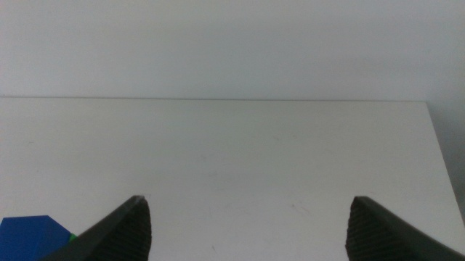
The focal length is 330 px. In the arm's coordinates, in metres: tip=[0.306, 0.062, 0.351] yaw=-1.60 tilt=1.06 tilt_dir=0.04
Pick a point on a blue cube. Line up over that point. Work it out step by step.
Blue cube: at (29, 237)
Going straight down, the gripper lands: below the image
Offset right in the image ≈ -0.240 m
Offset up in the image ≈ 0.081 m
Image right, in the arm's axes = (cos(yaw), sin(yaw)) = (cos(-1.60), sin(-1.60)) = (-0.029, -1.000)
Image up, in the arm's axes = (-sin(yaw), cos(yaw)) = (1.000, -0.029)
Move = offset right × image right + offset up × image up = -0.240 × (-0.029, -1.000) + 0.081 × (1.000, -0.029) = (0.088, 0.238) m
New position = tip + move = (0.306, 0.062) + (0.088, 0.238) = (0.394, 0.300) m
Distance to move = √(0.088² + 0.238²) = 0.254 m
Lined up before the move (within 0.02 m)? 0.254 ≥ 0.02, so no
